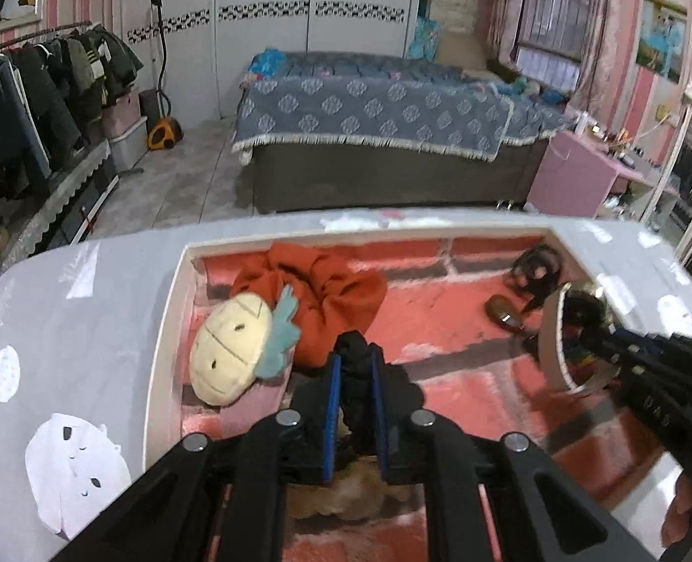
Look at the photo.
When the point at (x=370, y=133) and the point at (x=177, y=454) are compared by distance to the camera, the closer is the point at (x=177, y=454).
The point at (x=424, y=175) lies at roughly 1.475 m from the camera.
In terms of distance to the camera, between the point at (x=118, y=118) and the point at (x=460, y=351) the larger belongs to the point at (x=118, y=118).
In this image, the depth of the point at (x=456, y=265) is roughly 0.252 m.
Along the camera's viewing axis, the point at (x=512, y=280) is 0.244 m out.
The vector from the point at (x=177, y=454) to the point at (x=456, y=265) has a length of 0.244 m.
